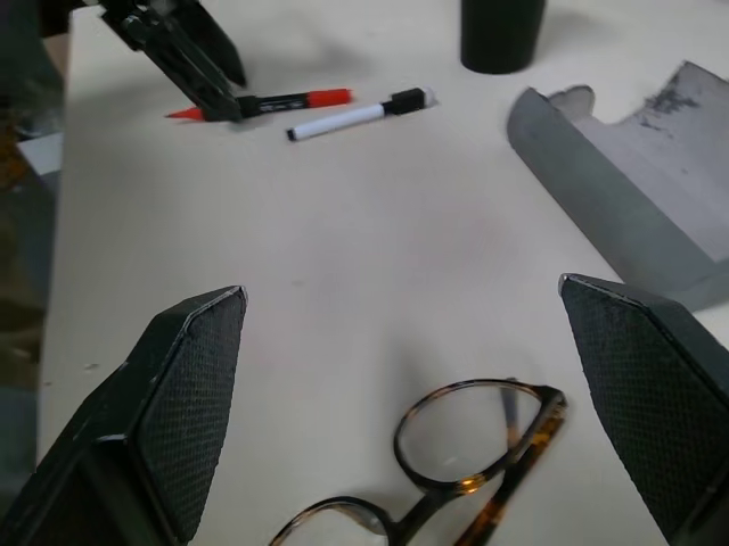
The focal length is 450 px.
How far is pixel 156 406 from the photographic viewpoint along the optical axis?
2.40 inches

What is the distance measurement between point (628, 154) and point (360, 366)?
0.209m

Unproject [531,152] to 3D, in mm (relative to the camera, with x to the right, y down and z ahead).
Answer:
(101, -68, 259)

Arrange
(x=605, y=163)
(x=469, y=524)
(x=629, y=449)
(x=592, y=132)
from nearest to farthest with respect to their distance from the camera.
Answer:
(x=629, y=449) < (x=469, y=524) < (x=605, y=163) < (x=592, y=132)

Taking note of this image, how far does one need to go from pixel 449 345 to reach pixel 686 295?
0.096m

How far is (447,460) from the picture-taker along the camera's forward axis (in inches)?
6.04

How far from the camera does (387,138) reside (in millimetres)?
294

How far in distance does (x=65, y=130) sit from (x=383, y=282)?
0.280 metres

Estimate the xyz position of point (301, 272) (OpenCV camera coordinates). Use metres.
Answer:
(-0.027, 0.001, 0.219)

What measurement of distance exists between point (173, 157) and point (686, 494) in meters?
0.304

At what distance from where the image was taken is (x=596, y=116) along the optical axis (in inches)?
11.49

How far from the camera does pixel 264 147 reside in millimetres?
295

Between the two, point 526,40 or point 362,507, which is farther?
point 526,40

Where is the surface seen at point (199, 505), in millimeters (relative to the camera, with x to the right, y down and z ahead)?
(-26, 39, 73)

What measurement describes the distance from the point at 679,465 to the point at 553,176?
0.206 m

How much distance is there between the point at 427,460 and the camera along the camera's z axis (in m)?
0.154

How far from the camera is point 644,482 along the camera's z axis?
0.073m

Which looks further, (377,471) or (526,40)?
(526,40)

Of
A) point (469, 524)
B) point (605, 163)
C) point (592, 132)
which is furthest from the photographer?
point (592, 132)

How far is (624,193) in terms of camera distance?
20.5 cm

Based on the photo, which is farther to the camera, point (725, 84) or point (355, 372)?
point (725, 84)

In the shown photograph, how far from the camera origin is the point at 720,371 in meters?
0.061
